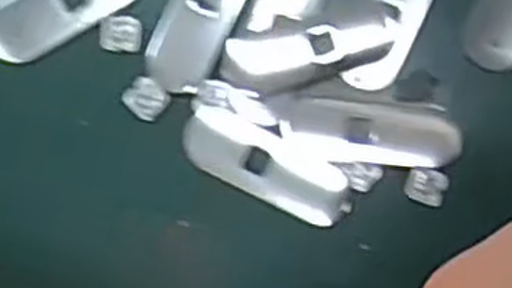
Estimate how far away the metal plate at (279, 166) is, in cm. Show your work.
Edge pixels: (186, 124), (347, 210)
Physical size ≈ 5.4 cm
Size in the image = √((347 − 186)² + (210 − 124)²) = 183 px
Focal length ≈ 940 px
Depth = focal length × physical size ÷ size in the image = 940 × 5.4 ÷ 183 = 27.7 cm
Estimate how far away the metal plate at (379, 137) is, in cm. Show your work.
Edge pixels: (281, 125), (462, 142)
Physical size ≈ 5.3 cm
Size in the image = √((462 − 281)² + (142 − 125)²) = 182 px
Depth = focal length × physical size ÷ size in the image = 940 × 5.3 ÷ 182 = 27.4 cm
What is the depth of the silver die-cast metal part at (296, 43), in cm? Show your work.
Edge pixels: (219, 76), (396, 26)
Physical size ≈ 5.4 cm
Size in the image = √((396 − 219)² + (76 − 26)²) = 184 px
Depth = focal length × physical size ÷ size in the image = 940 × 5.4 ÷ 184 = 27.6 cm
